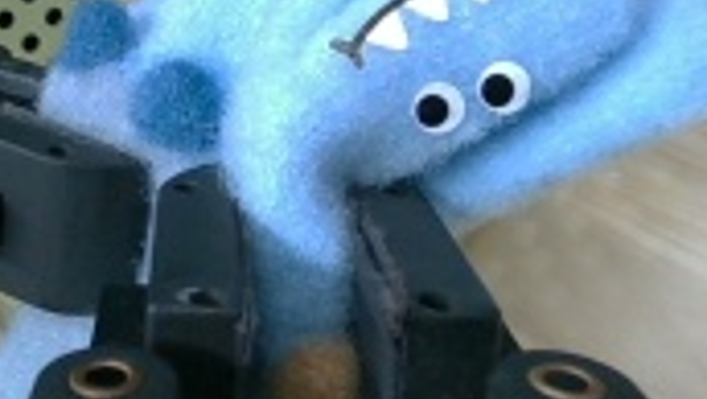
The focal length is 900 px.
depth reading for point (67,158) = 0.118 meters
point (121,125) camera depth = 0.117 meters
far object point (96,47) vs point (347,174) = point (96,47)
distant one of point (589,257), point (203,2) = point (589,257)
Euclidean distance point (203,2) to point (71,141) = 0.032 meters
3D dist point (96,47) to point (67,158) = 0.016 meters
